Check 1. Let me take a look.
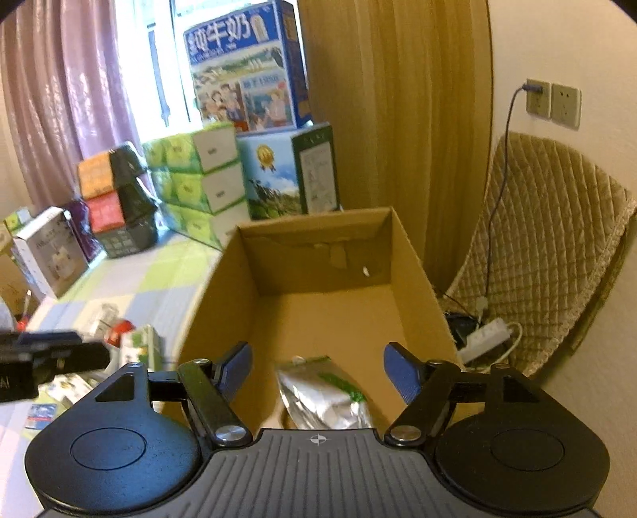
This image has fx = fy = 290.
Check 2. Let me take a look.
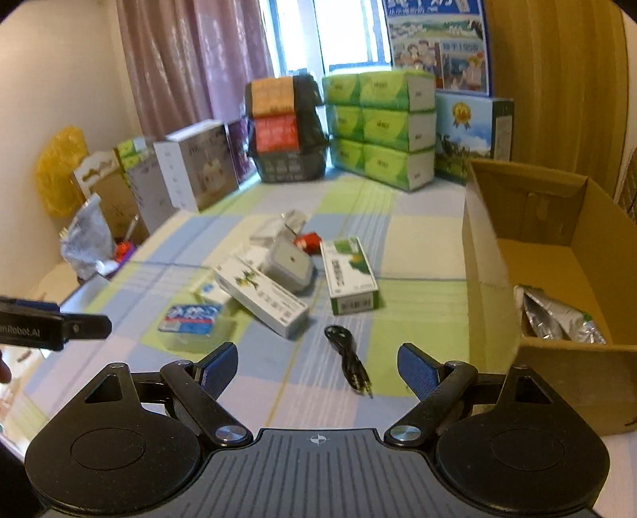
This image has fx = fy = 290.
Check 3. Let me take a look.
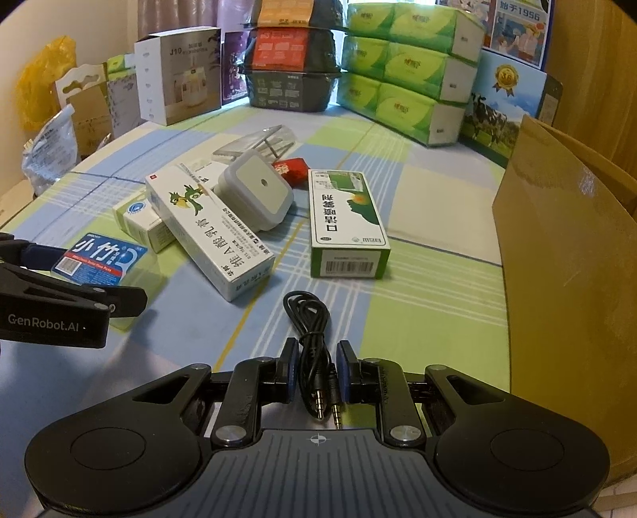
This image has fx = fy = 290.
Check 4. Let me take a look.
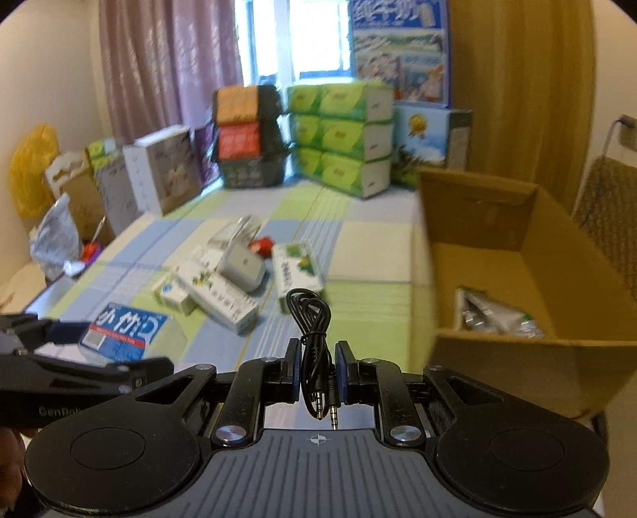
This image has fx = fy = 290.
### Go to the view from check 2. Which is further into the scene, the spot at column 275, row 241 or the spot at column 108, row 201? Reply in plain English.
The farther one is the spot at column 108, row 201.

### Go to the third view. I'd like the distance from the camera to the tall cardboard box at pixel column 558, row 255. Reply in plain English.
Estimated at 5.4 inches.

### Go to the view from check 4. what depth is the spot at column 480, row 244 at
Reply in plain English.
The spot at column 480, row 244 sits about 17.8 inches away.

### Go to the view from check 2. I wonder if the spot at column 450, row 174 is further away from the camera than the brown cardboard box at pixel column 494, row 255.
Yes.

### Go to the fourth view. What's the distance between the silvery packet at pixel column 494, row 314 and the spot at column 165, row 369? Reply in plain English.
Around 12.4 inches, point to point.

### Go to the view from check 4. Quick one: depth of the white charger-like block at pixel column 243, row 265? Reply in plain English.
About 15.8 inches from the camera.

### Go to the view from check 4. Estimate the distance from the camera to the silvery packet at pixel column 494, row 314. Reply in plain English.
Roughly 11.2 inches from the viewpoint.

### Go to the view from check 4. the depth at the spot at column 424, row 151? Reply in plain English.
That's 22.5 inches.

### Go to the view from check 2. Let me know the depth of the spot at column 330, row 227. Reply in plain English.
The depth is 20.0 inches.

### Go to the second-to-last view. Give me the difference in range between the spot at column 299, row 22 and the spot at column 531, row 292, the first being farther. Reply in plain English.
By about 8.5 inches.

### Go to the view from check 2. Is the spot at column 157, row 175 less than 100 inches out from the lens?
Yes.

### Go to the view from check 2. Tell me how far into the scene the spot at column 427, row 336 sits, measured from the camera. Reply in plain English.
The depth is 11.9 inches.

